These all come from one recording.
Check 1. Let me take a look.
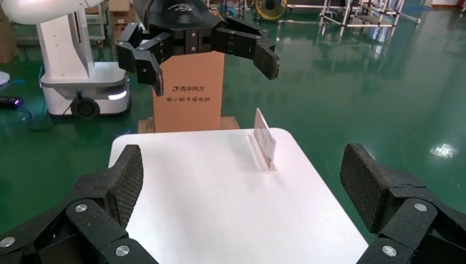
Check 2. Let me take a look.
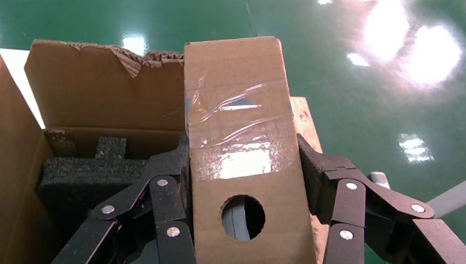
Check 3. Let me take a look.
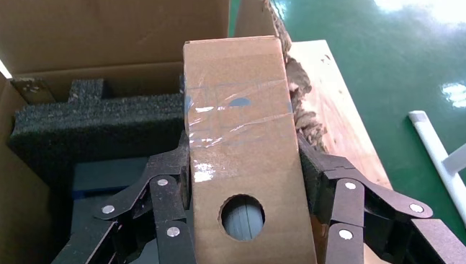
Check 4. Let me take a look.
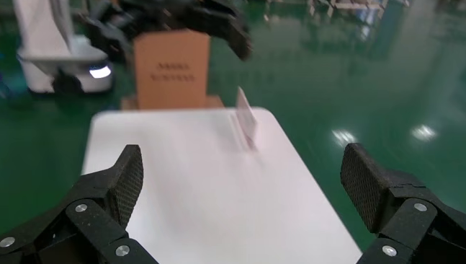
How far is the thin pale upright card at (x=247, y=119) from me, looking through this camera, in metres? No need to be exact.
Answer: around 0.9 metres
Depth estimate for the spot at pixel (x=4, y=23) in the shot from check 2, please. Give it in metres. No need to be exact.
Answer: around 1.5 metres
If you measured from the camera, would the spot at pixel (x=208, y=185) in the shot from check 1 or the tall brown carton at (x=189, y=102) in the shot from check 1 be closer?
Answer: the spot at pixel (x=208, y=185) in the shot from check 1
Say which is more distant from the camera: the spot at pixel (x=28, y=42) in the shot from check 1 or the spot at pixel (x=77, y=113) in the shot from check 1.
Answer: the spot at pixel (x=28, y=42) in the shot from check 1
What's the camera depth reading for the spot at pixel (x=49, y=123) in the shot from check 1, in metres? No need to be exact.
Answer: around 2.3 metres
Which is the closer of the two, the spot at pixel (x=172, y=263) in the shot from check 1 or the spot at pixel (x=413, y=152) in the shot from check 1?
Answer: the spot at pixel (x=172, y=263) in the shot from check 1
